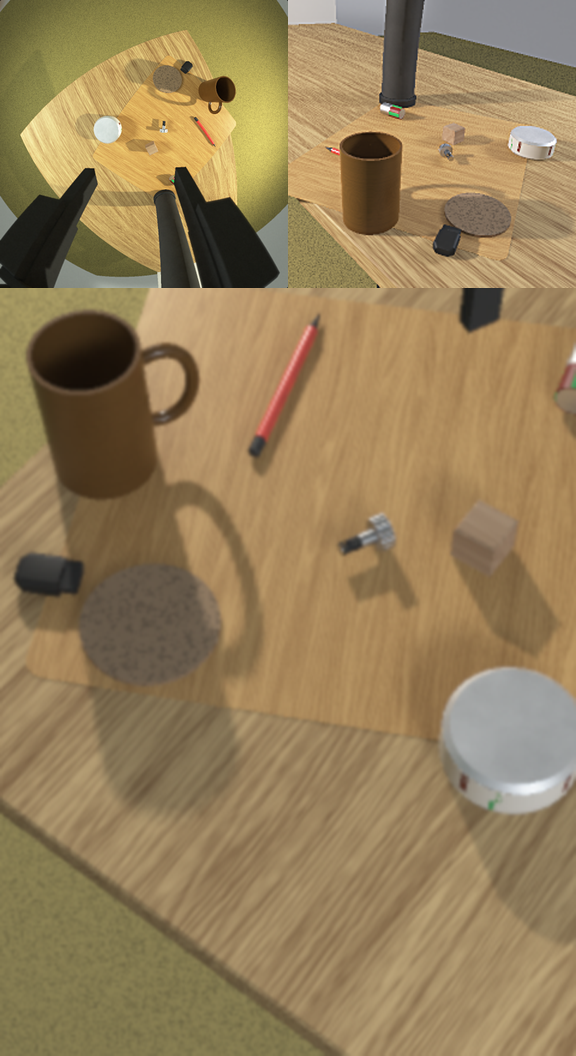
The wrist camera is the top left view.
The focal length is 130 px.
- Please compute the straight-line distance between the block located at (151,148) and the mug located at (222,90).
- I get 29.6 centimetres.
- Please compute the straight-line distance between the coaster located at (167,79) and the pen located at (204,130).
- I get 20.8 centimetres.
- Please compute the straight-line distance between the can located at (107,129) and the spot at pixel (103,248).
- I get 274.4 centimetres.
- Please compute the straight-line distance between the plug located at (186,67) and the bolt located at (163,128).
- I get 21.0 centimetres.
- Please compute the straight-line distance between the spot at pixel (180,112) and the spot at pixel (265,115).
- I get 169.7 centimetres.
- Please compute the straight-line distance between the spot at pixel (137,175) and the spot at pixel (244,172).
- I get 172.7 centimetres.
